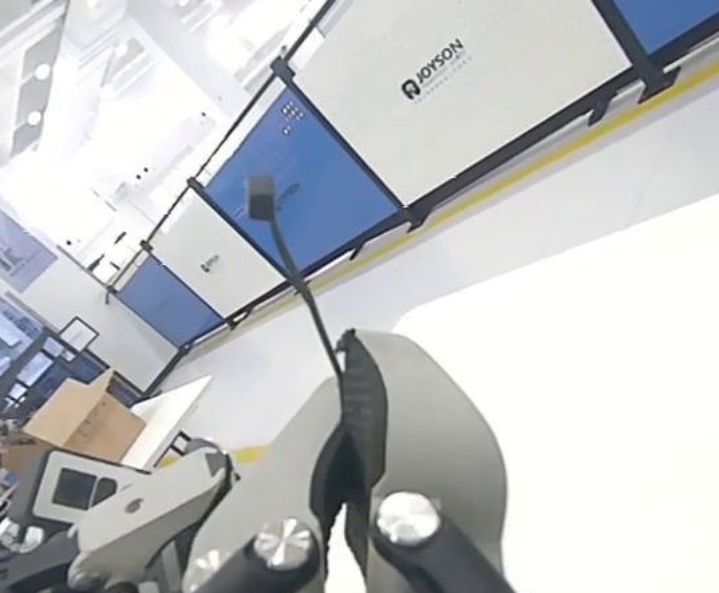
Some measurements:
**please estimate depth for the spot at (612,220)
Tell me briefly.**
Looks like 192 cm.

**Range to the spot at (478,249)? Tell me briefly.**
About 247 cm from the camera.

**How far off is the spot at (435,414) from the spot at (164,281)? Answer in a sentence.**
That's roughly 490 cm.

**Next, the distance between the spot at (591,301) and the spot at (478,249). Tell me briefly.**
Roughly 202 cm.

